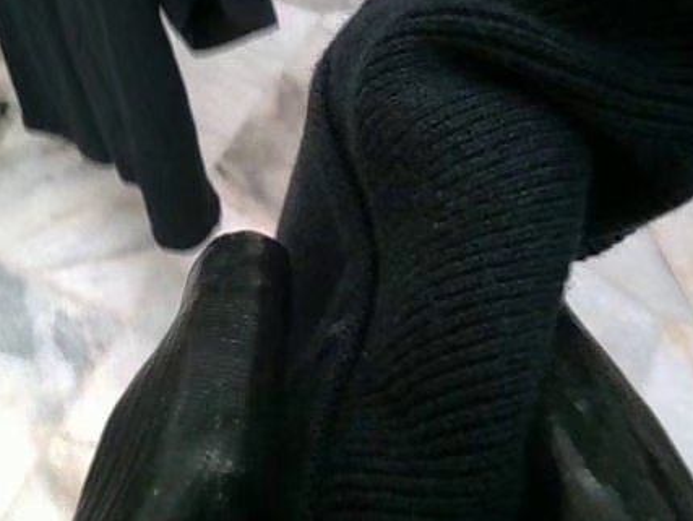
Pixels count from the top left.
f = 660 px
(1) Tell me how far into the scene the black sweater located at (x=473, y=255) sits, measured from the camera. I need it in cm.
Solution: 5.7 cm
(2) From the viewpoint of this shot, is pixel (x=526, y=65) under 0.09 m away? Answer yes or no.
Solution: yes
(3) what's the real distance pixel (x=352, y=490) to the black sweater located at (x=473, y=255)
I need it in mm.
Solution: 23 mm
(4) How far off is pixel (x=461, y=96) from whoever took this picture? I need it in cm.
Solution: 6.0 cm
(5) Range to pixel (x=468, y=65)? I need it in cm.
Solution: 6.2 cm
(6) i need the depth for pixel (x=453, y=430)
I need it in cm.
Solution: 5.6 cm
